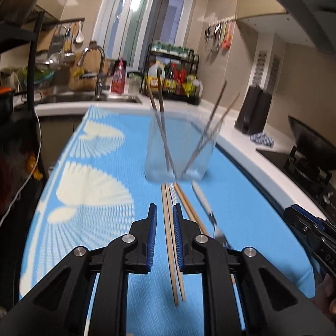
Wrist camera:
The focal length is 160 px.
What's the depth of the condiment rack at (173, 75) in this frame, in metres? 1.025m
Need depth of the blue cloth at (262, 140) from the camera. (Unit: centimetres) 62.0cm
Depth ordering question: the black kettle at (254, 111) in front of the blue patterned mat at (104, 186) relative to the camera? Nope
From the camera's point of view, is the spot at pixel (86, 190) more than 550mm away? Nope
